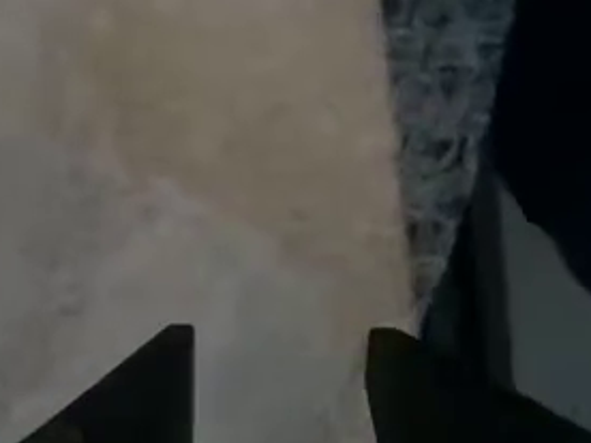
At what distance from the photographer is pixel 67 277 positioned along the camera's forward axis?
13.9 centimetres

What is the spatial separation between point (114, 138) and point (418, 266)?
0.235ft

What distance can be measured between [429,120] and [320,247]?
35 mm

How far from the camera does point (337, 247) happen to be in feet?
0.499

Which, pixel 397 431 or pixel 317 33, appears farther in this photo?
pixel 317 33

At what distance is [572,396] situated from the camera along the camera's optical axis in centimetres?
17.0

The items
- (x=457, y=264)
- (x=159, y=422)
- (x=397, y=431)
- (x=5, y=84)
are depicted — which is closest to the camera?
(x=159, y=422)

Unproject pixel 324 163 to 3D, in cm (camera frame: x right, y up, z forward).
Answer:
(0.6, 1.2, 14.9)

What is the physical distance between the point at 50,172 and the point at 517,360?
0.369 feet

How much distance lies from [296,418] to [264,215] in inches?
1.84

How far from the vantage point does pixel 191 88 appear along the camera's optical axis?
14.0cm

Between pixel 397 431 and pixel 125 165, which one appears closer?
pixel 397 431

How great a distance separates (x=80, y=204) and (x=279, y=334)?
51mm

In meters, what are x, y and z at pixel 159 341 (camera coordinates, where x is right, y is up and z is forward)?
(-0.019, -0.017, 0.095)

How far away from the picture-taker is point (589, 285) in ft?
0.549

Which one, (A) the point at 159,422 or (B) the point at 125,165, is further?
(B) the point at 125,165

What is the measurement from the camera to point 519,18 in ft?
0.501

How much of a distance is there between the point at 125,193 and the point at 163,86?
0.076ft

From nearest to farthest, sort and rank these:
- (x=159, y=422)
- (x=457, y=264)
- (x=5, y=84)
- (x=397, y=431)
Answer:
(x=159, y=422) → (x=397, y=431) → (x=5, y=84) → (x=457, y=264)

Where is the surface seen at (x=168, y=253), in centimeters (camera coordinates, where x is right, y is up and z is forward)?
(-2.7, -0.7, 14.4)

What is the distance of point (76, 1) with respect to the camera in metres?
0.132

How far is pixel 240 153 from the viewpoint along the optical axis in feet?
0.473

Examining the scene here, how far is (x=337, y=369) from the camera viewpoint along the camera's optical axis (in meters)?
0.156
